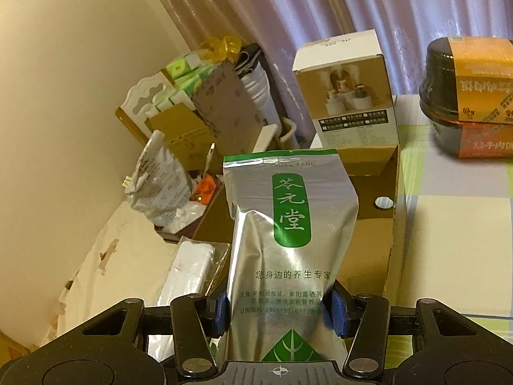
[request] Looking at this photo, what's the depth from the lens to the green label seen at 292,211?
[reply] about 12.4 centimetres
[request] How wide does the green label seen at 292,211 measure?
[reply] about 1.6 centimetres
